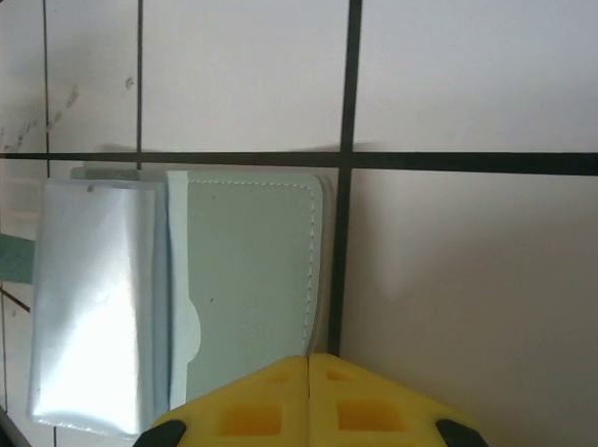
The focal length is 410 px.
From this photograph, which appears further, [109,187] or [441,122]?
[109,187]

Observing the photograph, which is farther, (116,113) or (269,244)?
(116,113)

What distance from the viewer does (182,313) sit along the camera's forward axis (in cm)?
13.5

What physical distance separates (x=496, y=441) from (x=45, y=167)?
0.249m

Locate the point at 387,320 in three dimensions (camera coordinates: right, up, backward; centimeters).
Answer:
(2.1, -2.3, -9.5)

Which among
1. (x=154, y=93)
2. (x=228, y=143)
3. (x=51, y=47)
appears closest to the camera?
(x=228, y=143)

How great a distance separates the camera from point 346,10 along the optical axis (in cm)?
9.8

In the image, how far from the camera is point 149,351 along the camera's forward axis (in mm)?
137

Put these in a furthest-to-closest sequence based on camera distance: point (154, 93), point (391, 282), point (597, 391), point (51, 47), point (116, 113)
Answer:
point (51, 47), point (116, 113), point (154, 93), point (391, 282), point (597, 391)

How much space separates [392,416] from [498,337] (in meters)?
0.028

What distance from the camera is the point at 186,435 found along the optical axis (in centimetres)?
6.0

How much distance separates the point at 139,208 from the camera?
0.134 meters

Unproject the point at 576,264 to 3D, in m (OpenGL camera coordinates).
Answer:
(0.049, -0.007, -0.071)

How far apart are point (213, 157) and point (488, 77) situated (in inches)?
3.36

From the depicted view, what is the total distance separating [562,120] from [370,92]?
4.0cm

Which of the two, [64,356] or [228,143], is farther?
[64,356]

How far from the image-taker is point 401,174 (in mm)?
91

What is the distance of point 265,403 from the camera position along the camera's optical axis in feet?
0.229

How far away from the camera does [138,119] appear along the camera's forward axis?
16.2 cm

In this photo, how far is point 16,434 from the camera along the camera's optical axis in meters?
0.300

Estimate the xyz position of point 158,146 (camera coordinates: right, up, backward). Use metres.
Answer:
(-0.053, 0.029, -0.153)

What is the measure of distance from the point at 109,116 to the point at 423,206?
0.149 meters
